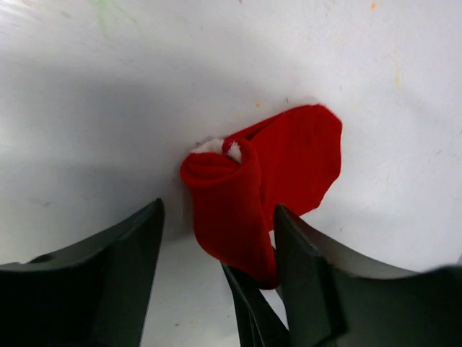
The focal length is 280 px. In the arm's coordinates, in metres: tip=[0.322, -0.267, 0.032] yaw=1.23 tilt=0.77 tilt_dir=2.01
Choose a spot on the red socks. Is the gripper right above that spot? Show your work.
Red socks: pixel (245, 196)
Where the gripper would land: (218, 208)
Gap right in the picture ≈ 0.008 m
Gap up in the picture ≈ 0.011 m
Picture right, in the arm's axes = (cos(yaw), sin(yaw)) = (cos(1.23), sin(1.23)) = (0.334, 0.942)
Picture up, in the arm's axes = (-sin(yaw), cos(yaw)) = (-0.942, 0.334)
Move = gap right · picture right + gap up · picture up = 0.008 · (0.334, 0.942) + 0.011 · (-0.942, 0.334) = (-0.008, 0.011) m
Goal = tip + move = (0.322, -0.267) + (-0.008, 0.011) = (0.314, -0.256) m
Distance to move = √((-0.008)² + 0.011²) = 0.014 m
Lined up (within 0.02 m)? 0.014 < 0.02, so yes
